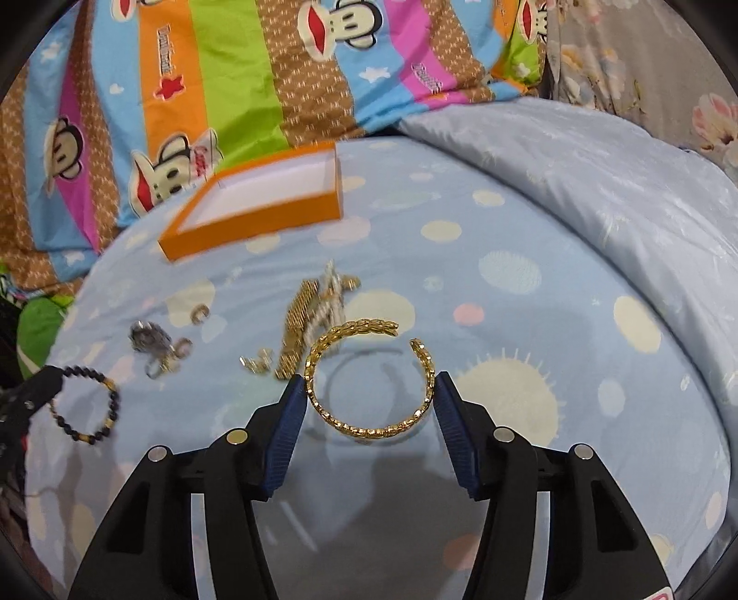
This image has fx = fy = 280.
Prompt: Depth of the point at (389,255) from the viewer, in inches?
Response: 9 inches

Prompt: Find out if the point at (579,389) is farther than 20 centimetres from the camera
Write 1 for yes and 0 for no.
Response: 0

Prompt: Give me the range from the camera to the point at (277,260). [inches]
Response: 9 inches

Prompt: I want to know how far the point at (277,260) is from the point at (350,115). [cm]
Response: 38 centimetres

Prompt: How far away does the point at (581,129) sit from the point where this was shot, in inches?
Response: 16 inches

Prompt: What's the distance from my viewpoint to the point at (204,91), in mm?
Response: 368 millimetres

